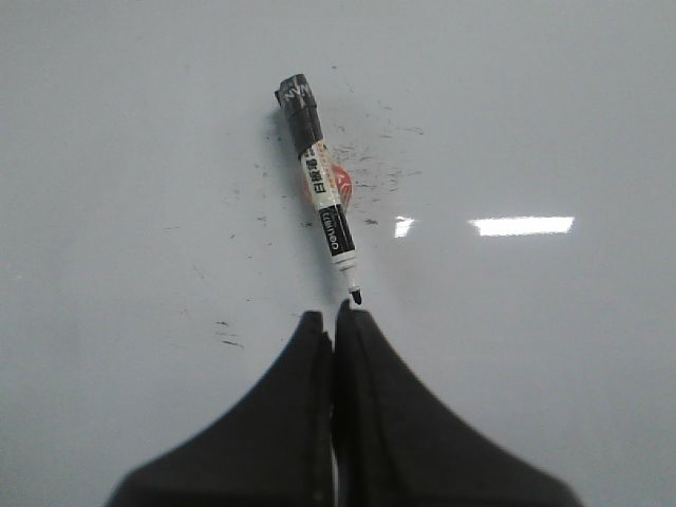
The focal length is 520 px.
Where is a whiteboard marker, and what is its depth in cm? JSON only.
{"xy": [294, 95], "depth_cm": 30.2}
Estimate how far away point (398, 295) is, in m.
0.323
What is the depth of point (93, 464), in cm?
33.0
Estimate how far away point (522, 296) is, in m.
0.318
